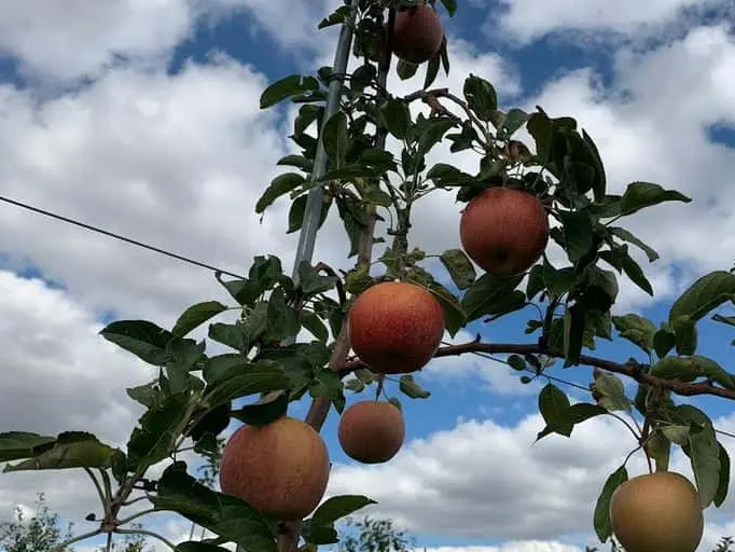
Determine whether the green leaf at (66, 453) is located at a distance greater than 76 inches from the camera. no
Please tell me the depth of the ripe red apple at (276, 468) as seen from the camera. 90.3 centimeters
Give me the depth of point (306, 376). 90.6 centimeters
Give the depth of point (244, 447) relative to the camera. 91.4 centimeters
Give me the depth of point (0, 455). 79.3 centimeters
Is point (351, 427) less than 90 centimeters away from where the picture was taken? no
